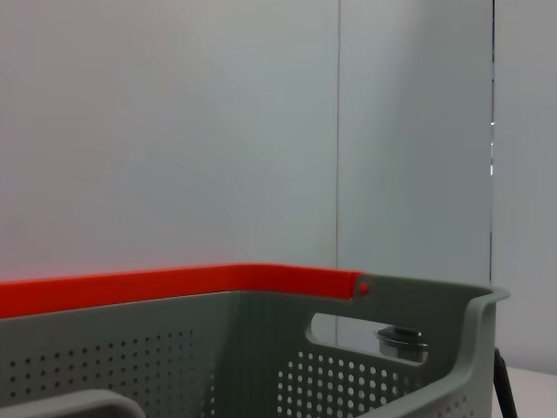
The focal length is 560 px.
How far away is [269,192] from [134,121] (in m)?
0.16

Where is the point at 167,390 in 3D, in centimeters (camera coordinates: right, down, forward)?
(-9.1, 14.8, 45.5)

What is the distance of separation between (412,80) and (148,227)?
447mm

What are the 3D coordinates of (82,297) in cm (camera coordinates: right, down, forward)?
(-14.3, 6.5, 41.1)

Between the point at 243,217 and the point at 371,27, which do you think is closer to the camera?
the point at 243,217

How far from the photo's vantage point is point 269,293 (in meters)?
0.50

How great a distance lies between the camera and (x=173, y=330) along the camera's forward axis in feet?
1.51

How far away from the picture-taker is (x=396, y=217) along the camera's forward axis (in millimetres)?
731

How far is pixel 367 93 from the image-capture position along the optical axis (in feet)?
2.23

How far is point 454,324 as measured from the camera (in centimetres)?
37.8

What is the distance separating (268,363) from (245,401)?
39 millimetres

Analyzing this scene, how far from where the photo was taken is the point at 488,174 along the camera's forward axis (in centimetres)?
92.5

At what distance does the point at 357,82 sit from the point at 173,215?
304 millimetres

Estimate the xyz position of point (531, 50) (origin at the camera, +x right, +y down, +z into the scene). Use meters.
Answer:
(0.394, -0.246, 0.880)

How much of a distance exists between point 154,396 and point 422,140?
1.659 feet

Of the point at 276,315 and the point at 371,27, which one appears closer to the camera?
the point at 276,315

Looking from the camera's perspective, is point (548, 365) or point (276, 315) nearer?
point (276, 315)

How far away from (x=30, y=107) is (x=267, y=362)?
280 millimetres

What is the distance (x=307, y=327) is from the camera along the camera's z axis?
477mm

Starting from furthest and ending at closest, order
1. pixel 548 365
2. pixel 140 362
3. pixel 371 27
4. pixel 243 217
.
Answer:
pixel 548 365, pixel 371 27, pixel 243 217, pixel 140 362

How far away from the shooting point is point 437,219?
2.651ft

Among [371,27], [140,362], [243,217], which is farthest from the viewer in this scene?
[371,27]

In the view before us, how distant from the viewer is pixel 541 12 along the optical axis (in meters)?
0.87
